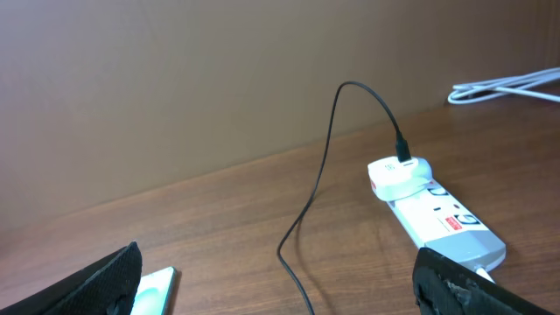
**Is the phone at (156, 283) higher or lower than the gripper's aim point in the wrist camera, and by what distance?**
23.6cm down.

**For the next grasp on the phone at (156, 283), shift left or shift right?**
Left.

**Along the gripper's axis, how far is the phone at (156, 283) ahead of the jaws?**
19.7cm.

